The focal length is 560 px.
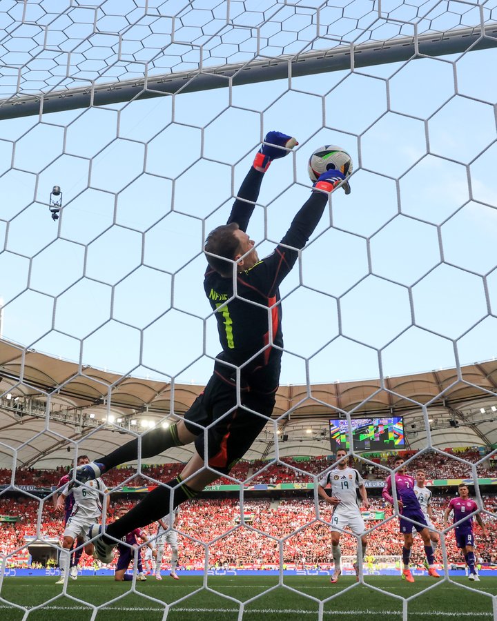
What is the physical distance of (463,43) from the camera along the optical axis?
2.28m

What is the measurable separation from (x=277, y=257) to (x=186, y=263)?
0.36m

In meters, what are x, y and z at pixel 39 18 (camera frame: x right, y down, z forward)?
(-1.03, -1.44, 2.78)

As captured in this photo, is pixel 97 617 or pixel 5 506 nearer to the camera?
pixel 97 617

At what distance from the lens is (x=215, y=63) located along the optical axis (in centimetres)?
266

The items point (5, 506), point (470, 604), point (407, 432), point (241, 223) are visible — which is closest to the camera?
point (241, 223)

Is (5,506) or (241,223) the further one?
(5,506)

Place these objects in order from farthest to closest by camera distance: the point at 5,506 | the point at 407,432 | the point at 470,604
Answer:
the point at 407,432 → the point at 5,506 → the point at 470,604

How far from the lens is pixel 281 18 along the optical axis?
2482 mm

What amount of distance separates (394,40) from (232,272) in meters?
1.18

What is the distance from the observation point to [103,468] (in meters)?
2.28

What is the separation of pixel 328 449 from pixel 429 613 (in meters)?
20.9

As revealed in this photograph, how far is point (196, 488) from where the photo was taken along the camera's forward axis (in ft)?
7.01

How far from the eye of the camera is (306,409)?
62.8 ft

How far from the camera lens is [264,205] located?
2.10 metres

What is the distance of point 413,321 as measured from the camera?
174 cm

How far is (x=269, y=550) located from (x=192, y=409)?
12683 mm

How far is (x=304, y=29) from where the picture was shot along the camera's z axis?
2.49 metres

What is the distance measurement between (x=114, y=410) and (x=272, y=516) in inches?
244

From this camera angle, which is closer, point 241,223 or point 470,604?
point 241,223

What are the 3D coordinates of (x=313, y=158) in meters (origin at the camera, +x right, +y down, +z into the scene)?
(0.28, -0.66, 2.44)

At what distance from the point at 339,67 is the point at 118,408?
17352 mm

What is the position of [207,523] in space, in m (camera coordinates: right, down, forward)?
(-1.13, 5.88, 15.59)
